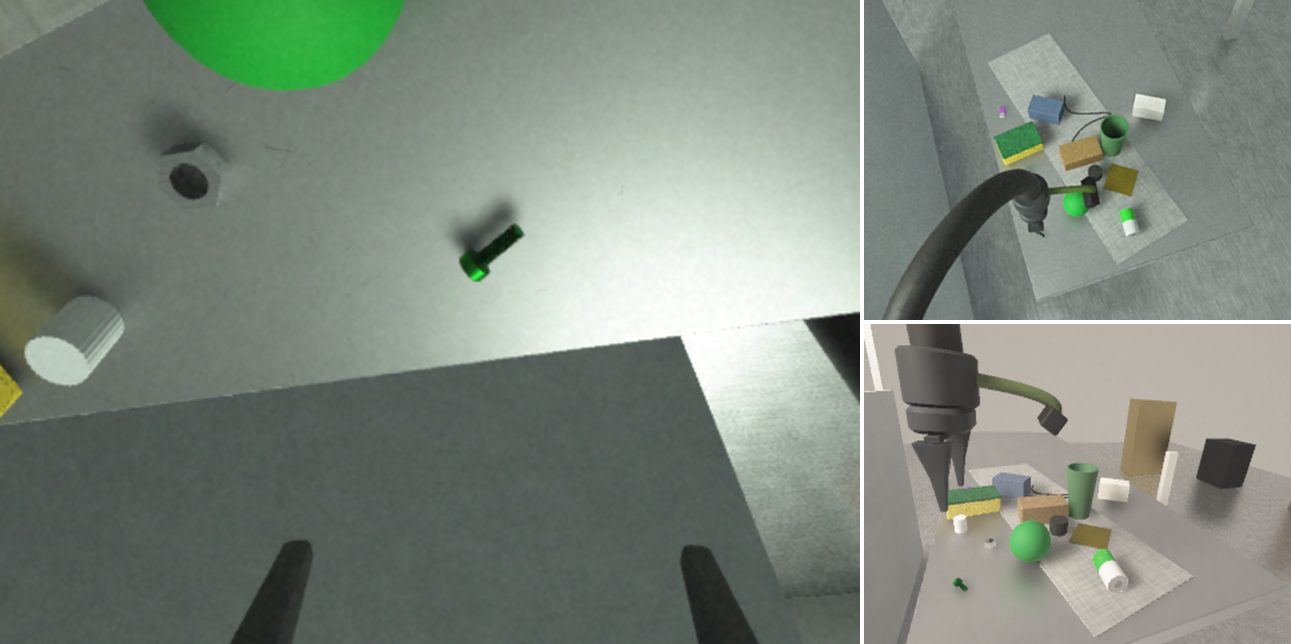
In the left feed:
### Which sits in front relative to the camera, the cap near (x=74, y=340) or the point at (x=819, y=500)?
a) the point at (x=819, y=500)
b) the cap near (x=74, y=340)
b) the cap near (x=74, y=340)

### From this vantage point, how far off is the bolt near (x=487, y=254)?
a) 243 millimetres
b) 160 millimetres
a) 243 millimetres

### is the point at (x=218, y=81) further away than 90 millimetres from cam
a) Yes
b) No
a) Yes

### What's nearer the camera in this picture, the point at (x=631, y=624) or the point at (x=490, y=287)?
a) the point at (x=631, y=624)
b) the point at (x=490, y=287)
b) the point at (x=490, y=287)

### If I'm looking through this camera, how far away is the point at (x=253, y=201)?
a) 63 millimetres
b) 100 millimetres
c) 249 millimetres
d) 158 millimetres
c) 249 millimetres

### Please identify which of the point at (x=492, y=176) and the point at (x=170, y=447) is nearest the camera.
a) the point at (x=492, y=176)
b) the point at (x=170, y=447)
a) the point at (x=492, y=176)

